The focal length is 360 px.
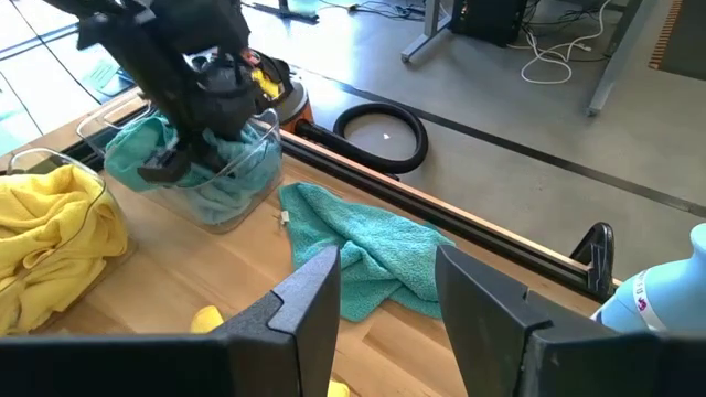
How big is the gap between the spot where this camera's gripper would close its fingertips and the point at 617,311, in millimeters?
221

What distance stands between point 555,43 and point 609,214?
1.535 meters

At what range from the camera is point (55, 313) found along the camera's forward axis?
16.52 inches

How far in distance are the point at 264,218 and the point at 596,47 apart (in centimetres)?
288.1

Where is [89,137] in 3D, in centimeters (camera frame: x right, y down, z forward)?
(-47.1, -10.7, 61.8)

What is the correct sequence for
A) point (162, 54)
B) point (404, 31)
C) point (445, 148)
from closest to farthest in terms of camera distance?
1. point (162, 54)
2. point (445, 148)
3. point (404, 31)

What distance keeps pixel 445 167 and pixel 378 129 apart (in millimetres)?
451

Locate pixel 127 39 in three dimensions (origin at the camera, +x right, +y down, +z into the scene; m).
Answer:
(-0.209, -0.144, 0.319)

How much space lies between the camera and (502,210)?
160.1 cm

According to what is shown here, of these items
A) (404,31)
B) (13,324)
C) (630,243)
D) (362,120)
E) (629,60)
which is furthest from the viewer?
(404,31)

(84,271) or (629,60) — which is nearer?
(84,271)

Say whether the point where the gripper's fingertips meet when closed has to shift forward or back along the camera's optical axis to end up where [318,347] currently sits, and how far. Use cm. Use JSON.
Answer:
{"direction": "back", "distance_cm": 3.7}

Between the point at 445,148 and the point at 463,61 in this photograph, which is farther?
the point at 463,61

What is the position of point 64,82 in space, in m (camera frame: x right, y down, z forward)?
(-2.077, -0.821, 2.491)

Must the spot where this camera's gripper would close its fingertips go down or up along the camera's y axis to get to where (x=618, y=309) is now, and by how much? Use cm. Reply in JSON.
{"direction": "down", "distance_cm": 5.7}

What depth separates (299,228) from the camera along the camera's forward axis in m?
0.486

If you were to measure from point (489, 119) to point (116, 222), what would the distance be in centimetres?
198.6

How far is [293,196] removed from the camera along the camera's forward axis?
0.524 meters

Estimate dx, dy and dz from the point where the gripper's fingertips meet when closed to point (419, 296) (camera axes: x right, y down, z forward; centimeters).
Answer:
(5.7, 9.1, 29.2)

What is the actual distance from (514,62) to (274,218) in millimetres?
2491

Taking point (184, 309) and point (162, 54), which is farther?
point (184, 309)

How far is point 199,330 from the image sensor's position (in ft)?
1.221

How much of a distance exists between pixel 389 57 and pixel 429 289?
2463 millimetres

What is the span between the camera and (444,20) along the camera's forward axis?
9.309ft

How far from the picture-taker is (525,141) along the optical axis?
1913mm

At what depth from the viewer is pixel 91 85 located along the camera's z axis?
2409 mm

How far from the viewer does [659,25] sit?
106.12 inches
